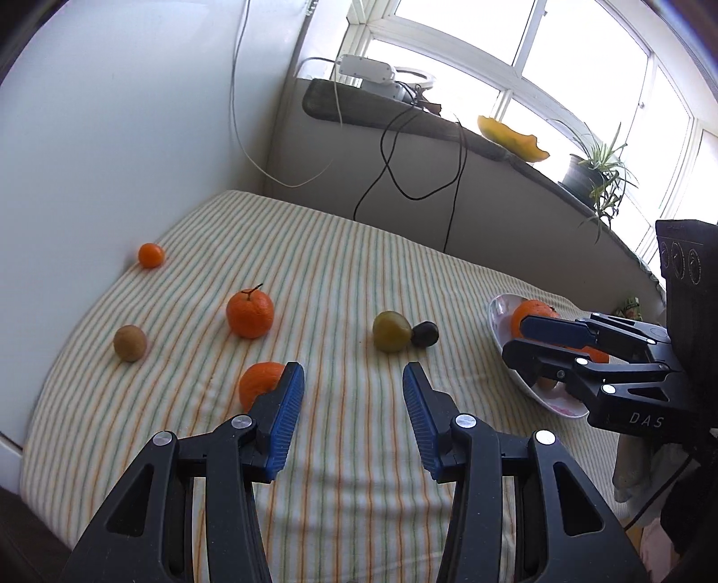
| measured depth of the yellow peel @ (512, 139) (mm) | 442 |
| 3D distance between the dark plum @ (424, 334) and the orange @ (258, 385) (mm) | 149 |
| the dark plum @ (424, 334) or the brown kiwi @ (130, 343) in front | brown kiwi |
| the orange @ (258, 385) depth value (mm) | 144 |
| further back: the grey windowsill @ (448, 130) or the green fruit @ (391, 331) | grey windowsill |
